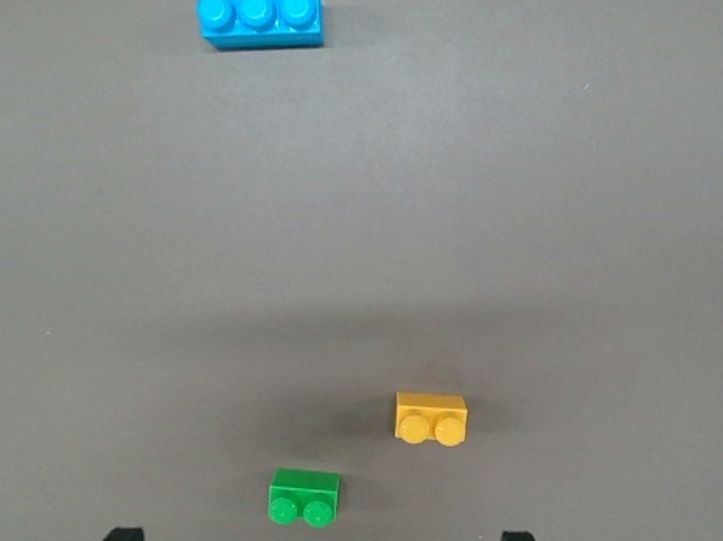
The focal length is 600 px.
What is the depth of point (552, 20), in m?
0.50
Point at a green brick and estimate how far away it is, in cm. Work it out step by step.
Position in the image: (305, 496)
Edge pixels: (268, 495), (337, 501)
Apparent size = √((337 - 268)² + (501 - 495)²) = 69 px
Real size ≈ 6.4 cm
Distance from the camera = focal length · real size / apparent size = 600 · 6.4 / 69 = 55.7 cm
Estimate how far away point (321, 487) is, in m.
0.56
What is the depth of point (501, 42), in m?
0.50
